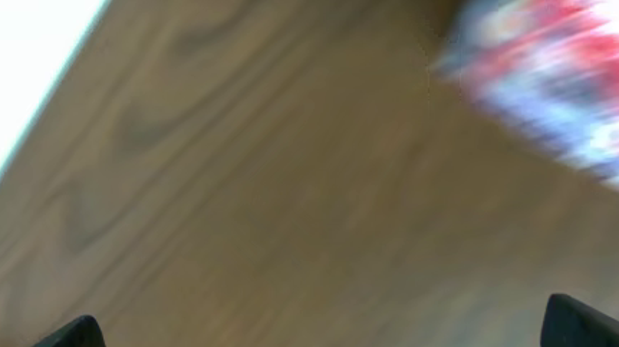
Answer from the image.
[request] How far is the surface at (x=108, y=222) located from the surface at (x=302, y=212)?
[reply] 151 mm
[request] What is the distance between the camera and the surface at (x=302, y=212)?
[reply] 274 mm
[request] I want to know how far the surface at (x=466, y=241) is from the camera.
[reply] 240 mm
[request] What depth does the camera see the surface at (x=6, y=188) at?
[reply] 368 mm
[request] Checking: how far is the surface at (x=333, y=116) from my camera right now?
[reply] 264 mm
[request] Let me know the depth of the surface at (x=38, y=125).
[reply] 351 mm
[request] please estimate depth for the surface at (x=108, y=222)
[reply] 331 mm
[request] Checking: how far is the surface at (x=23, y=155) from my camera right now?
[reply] 359 mm
